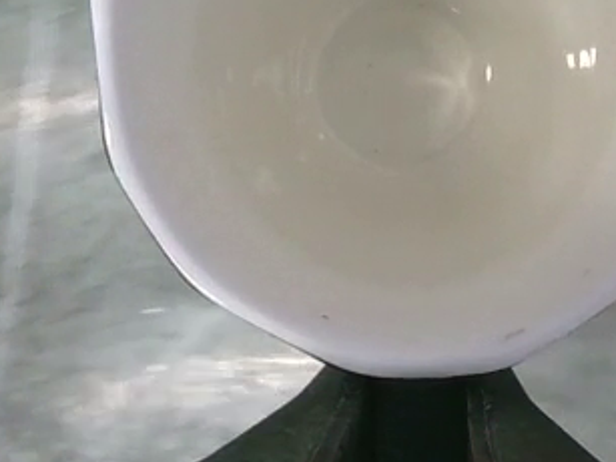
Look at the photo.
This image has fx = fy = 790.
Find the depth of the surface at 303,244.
roughly 4.4 in
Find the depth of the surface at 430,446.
roughly 3.5 in
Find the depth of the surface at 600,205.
roughly 4.0 in
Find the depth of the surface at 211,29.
roughly 4.3 in
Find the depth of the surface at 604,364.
roughly 9.5 in
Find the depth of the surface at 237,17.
roughly 4.4 in
